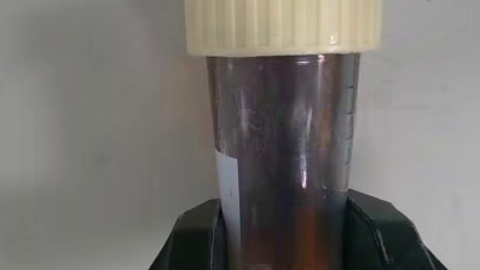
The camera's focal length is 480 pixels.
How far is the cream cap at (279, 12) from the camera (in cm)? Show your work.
Real size ≈ 3.2 cm
Edges: (185, 16), (381, 9)
Size in pixels = sqrt((381 - 185)^2 + (16 - 9)^2) = 196 px
Depth = focal length * real size / size in pixels = 480 * 3.2 / 196 = 7.8 cm
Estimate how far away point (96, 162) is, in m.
0.11
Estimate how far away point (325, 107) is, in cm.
7.8
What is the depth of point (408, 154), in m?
0.11
